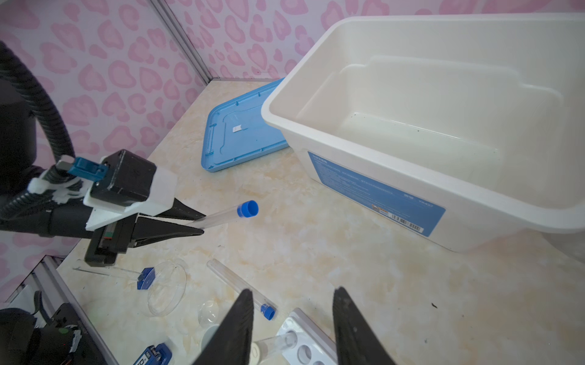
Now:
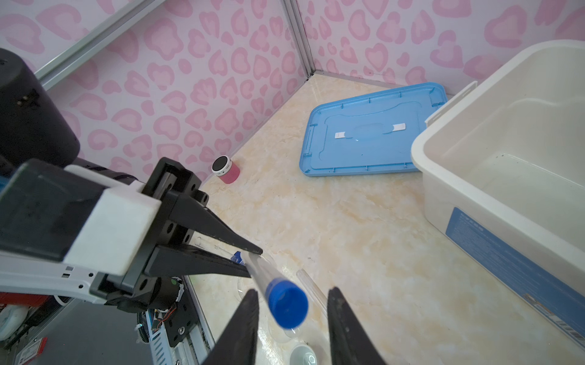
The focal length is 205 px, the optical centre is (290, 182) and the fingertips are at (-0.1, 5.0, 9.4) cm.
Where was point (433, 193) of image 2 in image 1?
[293, 146]
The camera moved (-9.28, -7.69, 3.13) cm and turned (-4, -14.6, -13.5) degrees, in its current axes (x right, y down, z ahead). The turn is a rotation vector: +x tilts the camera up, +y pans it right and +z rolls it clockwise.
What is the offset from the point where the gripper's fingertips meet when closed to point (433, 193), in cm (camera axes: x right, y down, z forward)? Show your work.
In image 1: (293, 146)
Lens distortion: small
Without the rotation = (293, 146) rotated by (4, 14.6, 13.5) degrees = (357, 137)
Shift in x = 357 - 433 = -76 px
Pixels from centre = 357 - 290 = 67 px
Depth = (focal length · move right - pixels from centre · move ahead) / shift = (205 · (-9.28) - 67 · 3.13) / (-76) = (-1902.4 - 209.71) / (-76) = -2112.11 / (-76) = 27.8 cm
Right of the camera = (x - centre x) · depth / focal length = (433 - 290) · 27.8 / 205 = 19.4 cm
Down from the camera = (y - centre y) · depth / focal length = (193 - 182) · 27.8 / 205 = 1.5 cm
From the fingertips = (right, down, depth) - fingertips = (19.4, 1.5, 27.8) - (-0.1, 5.0, 9.4) = (19.5, -3.5, 18.4) cm
Would the fingertips close on that exact spot? no
